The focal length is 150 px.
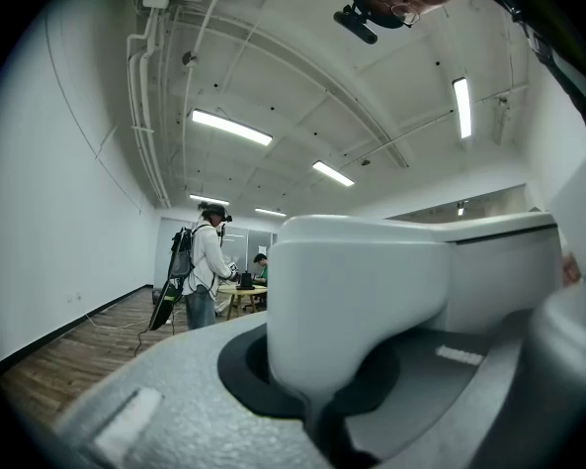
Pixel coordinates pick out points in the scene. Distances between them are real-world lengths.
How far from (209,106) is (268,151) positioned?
165.3cm

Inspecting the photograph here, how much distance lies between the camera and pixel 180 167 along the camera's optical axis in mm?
3578

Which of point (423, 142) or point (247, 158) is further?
point (247, 158)

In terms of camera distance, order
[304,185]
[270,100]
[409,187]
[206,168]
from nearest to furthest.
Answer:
[270,100], [409,187], [206,168], [304,185]

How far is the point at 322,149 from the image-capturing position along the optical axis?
3.13 m

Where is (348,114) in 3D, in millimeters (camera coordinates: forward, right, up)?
(2161, 986, 2183)

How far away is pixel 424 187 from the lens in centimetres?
280.6

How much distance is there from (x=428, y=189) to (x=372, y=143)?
1764 mm

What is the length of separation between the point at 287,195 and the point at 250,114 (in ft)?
11.71

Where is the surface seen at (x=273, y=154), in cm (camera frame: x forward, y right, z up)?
(345.7, -50.4, 199.1)

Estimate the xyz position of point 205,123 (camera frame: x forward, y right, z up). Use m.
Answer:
(1.566, -1.194, 1.488)

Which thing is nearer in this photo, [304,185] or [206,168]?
[206,168]

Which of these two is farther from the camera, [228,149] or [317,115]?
[228,149]

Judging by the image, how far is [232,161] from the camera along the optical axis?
3.68 m

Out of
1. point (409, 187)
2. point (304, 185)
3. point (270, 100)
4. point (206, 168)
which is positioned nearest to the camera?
point (270, 100)

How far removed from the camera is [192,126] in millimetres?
2337

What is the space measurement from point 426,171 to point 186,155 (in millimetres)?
6139

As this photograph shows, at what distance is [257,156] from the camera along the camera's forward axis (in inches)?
138.36

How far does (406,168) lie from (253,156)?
399.9cm

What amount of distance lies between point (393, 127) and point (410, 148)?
0.89 metres

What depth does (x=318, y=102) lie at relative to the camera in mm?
1992

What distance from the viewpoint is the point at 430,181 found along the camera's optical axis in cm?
267.2

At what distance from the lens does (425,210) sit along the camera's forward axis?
2.95 metres
